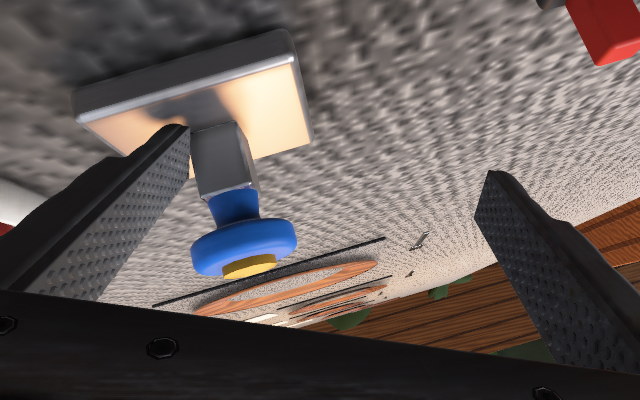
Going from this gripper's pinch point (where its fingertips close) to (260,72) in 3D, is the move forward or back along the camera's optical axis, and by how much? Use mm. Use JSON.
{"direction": "back", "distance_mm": 24}

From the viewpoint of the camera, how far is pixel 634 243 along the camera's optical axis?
239.3cm

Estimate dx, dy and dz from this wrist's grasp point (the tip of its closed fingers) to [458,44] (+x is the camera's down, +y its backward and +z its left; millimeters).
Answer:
(-68, -35, -64)

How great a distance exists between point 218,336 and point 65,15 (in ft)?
0.431

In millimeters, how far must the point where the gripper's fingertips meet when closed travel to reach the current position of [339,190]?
229

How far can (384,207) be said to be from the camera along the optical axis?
1.827 ft

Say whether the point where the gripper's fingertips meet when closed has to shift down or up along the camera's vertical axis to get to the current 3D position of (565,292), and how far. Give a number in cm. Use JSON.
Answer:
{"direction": "down", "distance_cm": 3.7}

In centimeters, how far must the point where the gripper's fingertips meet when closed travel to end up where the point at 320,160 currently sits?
14.1

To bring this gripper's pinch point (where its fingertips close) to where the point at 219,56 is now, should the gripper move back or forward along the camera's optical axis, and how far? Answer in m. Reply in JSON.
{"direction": "back", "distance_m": 0.025}

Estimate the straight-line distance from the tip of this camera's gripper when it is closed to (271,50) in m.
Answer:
0.058

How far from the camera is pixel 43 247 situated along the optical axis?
0.107 meters

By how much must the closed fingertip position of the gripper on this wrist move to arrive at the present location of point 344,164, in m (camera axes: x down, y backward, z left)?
(-0.016, -0.163, -0.012)

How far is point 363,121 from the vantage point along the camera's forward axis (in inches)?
11.90

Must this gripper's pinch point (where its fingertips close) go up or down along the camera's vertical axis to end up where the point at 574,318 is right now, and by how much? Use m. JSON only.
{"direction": "down", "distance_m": 0.043}

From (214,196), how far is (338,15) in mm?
91

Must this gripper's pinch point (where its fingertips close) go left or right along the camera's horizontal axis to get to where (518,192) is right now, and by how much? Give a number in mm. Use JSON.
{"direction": "right", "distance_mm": 69}

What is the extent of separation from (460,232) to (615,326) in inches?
35.38

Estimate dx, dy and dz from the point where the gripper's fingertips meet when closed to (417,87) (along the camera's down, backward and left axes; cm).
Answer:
(-5.4, -7.0, -5.0)

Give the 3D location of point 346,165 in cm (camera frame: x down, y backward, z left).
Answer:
(-2.7, -37.5, -2.1)

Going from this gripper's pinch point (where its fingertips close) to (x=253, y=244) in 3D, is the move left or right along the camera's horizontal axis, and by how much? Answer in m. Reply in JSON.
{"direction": "left", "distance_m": 0.033}
